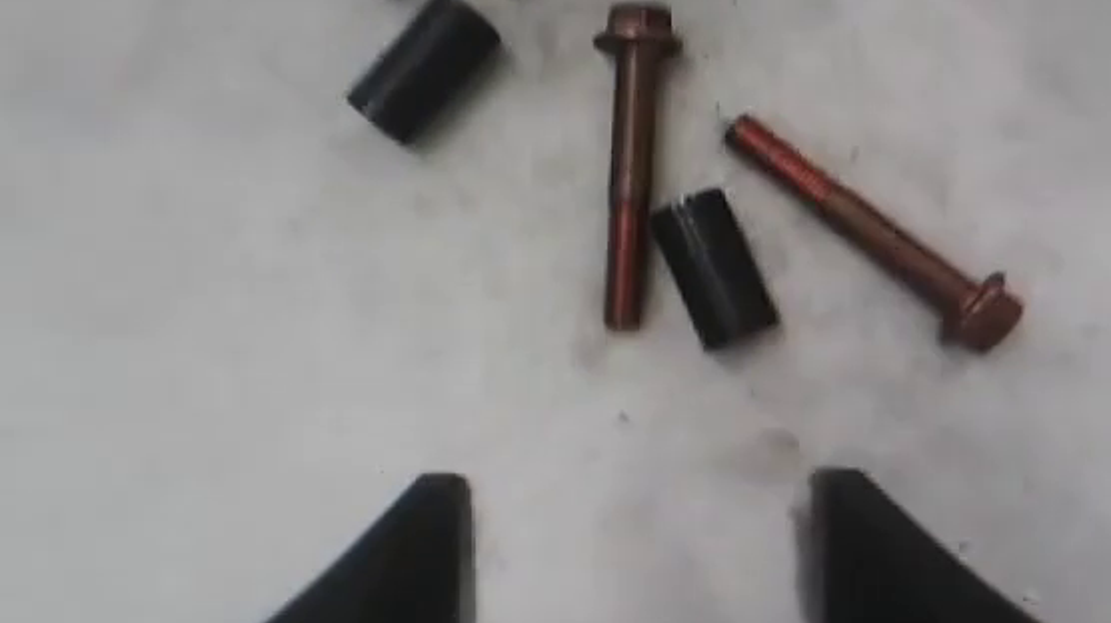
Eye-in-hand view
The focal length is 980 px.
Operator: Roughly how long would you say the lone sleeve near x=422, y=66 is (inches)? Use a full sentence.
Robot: The span of the lone sleeve near x=422, y=66 along its longest direction is 1.3 inches.
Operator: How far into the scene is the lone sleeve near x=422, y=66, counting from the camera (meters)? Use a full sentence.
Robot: The lone sleeve near x=422, y=66 lies at roughly 0.212 meters from the camera.
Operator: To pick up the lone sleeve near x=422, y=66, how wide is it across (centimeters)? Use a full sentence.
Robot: Measured across, the lone sleeve near x=422, y=66 comes to 1.8 centimeters.
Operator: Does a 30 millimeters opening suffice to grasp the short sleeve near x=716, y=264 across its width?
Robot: yes
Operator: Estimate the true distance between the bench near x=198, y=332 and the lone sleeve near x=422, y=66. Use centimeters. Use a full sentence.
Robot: The direct distance between the bench near x=198, y=332 and the lone sleeve near x=422, y=66 works out to 7.8 centimeters.
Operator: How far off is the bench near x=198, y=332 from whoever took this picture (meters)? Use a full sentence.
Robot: Relative to the camera, the bench near x=198, y=332 sits at a depth of 0.220 meters.
